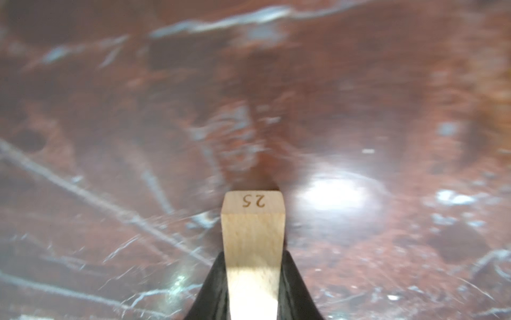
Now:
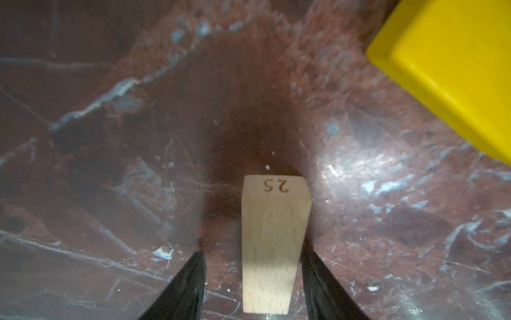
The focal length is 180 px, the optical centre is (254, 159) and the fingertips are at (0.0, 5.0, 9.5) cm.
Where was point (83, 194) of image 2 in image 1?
[147, 126]
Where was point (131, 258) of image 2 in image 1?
[163, 217]
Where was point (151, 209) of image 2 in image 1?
[221, 165]
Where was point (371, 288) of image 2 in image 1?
[392, 297]
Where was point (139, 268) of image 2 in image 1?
[166, 231]
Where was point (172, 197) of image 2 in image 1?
[253, 157]
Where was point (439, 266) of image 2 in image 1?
[459, 286]
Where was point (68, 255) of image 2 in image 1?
[83, 197]
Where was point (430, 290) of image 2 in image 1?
[439, 307]
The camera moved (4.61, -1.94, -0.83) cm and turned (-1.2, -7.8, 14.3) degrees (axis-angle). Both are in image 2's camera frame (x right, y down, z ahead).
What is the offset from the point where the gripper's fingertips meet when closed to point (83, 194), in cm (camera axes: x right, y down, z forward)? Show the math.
Same point in image 1: (147, 126)
Lens distortion: small
Corrected for the turn = (147, 126) rotated by (1.2, 7.8, -14.3) degrees = (173, 147)
Parallax in x = 173 - 83 = 90 px
Pixels from centre = 173 - 254 = -81 px
Depth = (focal length * move right - pixels from centre * move ahead) / parallax = (180 * 4.61 - (-81) * (-0.83)) / 90 = (829.8 - 67.23) / 90 = 762.57 / 90 = 8.5 cm
Right of the camera = (x - centre x) * depth / focal length = (83 - 254) * 8.5 / 180 = -8.1 cm
Down from the camera = (y - centre y) * depth / focal length = (194 - 159) * 8.5 / 180 = 1.7 cm
From the fingertips = (right, down, depth) - fingertips = (-8.1, 1.7, 8.5) - (0.0, 5.0, 9.5) = (-8.1, -3.3, -1.0) cm
Is that point where the fingertips would close? no
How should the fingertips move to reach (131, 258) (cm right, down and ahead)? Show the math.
Same point in image 1: (163, 217)
Lens distortion: small
Corrected for the turn = (163, 217) rotated by (1.2, 7.8, -14.3) degrees = (208, 227)
Parallax in x = 208 - 131 = 77 px
Pixels from centre = 208 - 254 = -46 px
Depth = (focal length * move right - pixels from centre * move ahead) / parallax = (180 * 4.61 - (-46) * (-0.83)) / 77 = (829.8 - 38.18) / 77 = 791.62 / 77 = 10.3 cm
Right of the camera: about -7.1 cm
Down from the camera: about 5.3 cm
From the fingertips = (right, down, depth) - fingertips = (-7.1, 5.3, 10.3) - (0.0, 5.0, 9.5) = (-7.1, 0.3, 0.8) cm
Is that point where the fingertips would close? no
